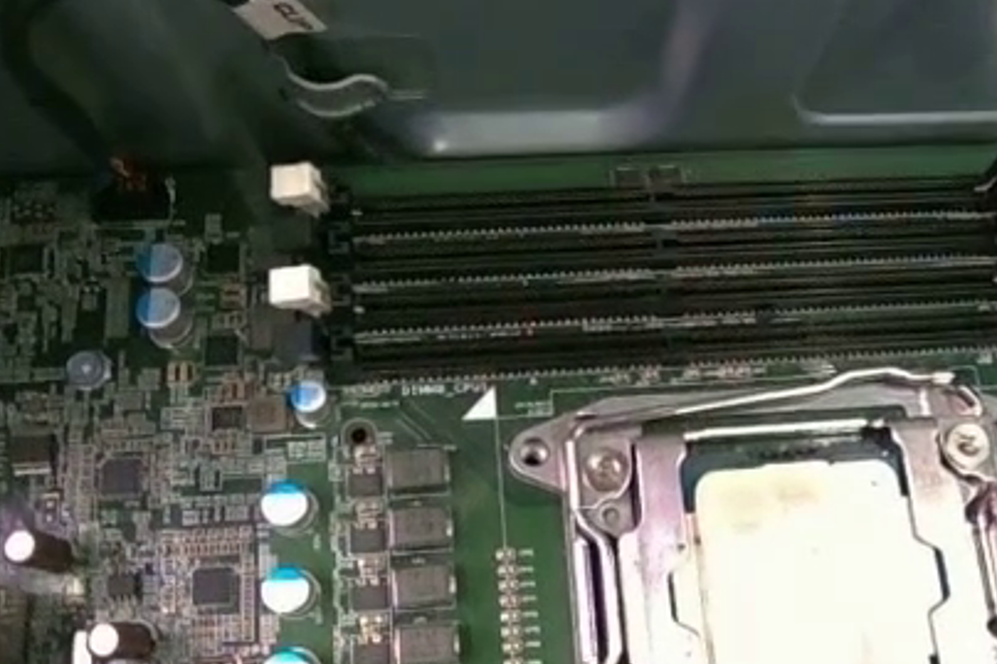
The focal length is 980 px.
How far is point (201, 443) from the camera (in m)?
0.182
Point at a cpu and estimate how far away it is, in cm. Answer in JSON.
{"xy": [818, 578], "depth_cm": 17.6}
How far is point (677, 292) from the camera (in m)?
0.195
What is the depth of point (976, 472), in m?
0.186
